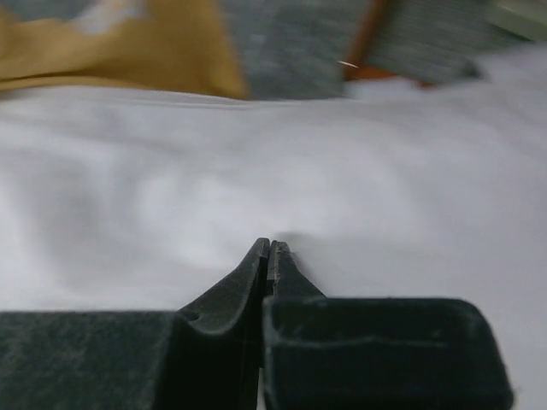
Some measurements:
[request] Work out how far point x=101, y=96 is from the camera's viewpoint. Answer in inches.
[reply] 9.6
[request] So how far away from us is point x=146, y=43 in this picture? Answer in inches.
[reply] 10.3
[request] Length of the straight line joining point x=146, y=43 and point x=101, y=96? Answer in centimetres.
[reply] 5.2
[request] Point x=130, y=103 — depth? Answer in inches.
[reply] 9.4
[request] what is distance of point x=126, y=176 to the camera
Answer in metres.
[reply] 0.208
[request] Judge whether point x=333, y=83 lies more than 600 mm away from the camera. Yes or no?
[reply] no
